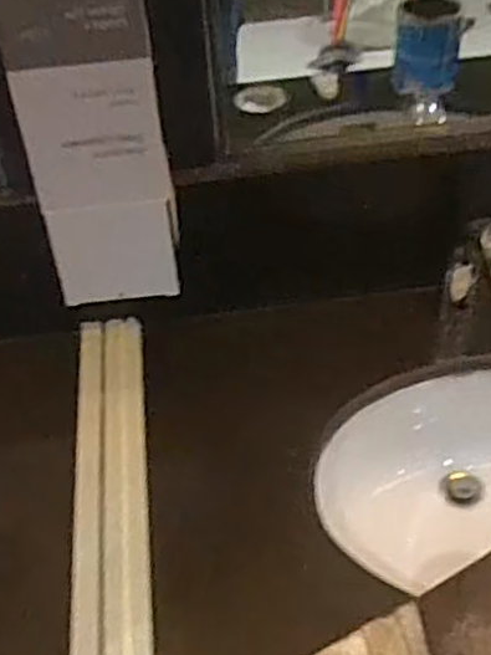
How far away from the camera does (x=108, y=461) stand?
2.904ft

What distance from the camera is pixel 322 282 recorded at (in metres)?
1.059

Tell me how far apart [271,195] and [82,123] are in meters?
0.343

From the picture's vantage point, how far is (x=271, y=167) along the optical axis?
102.9 centimetres

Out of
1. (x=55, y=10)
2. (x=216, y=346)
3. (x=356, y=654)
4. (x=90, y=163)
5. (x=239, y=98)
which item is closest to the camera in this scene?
(x=356, y=654)

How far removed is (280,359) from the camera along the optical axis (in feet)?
3.418

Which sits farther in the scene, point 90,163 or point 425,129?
point 425,129

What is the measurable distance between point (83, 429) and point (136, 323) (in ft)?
0.557

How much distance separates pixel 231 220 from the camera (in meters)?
1.026

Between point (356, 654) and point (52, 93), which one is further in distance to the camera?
point (52, 93)

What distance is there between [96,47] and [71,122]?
0.223 ft

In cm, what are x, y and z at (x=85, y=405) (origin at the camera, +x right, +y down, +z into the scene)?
(-18.7, 9.2, 94.3)

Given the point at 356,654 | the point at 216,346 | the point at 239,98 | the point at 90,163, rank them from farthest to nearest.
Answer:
the point at 239,98
the point at 216,346
the point at 90,163
the point at 356,654

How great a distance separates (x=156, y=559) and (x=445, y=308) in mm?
490

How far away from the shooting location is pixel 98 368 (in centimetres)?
98.9

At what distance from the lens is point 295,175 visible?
1034 millimetres

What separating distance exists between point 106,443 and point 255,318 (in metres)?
0.261

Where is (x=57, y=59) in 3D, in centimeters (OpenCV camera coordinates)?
(-15.5, -22.0, 70.0)

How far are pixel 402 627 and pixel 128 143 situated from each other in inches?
24.08

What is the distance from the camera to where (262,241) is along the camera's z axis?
1038 mm

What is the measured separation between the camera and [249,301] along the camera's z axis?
1.046m

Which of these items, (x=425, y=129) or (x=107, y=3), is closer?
(x=107, y=3)

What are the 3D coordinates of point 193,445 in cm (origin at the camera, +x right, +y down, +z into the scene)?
(-6.1, 13.8, 93.9)
